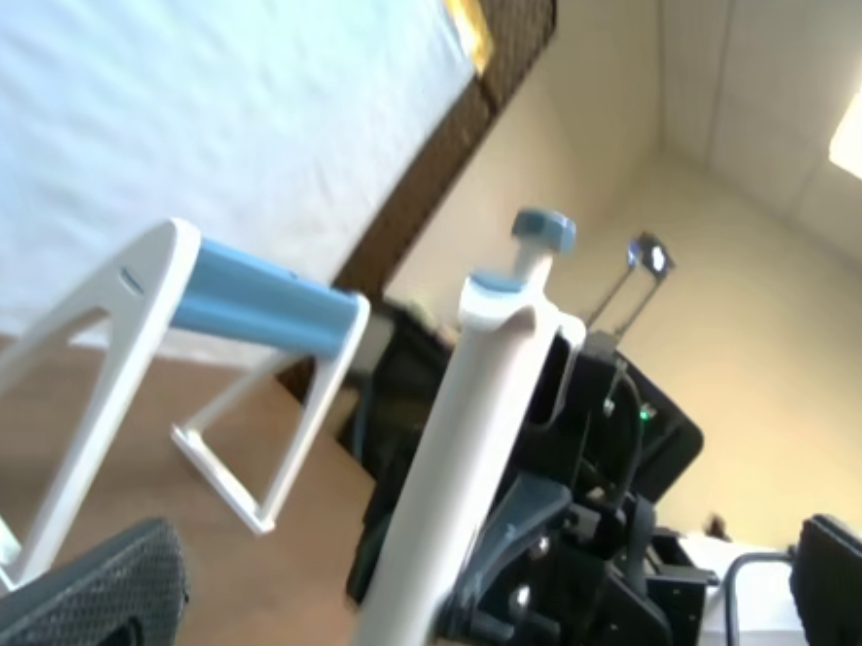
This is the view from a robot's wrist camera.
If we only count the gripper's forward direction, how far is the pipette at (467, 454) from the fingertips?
6.4 centimeters
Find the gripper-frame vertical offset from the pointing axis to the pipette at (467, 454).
3.2 centimeters down
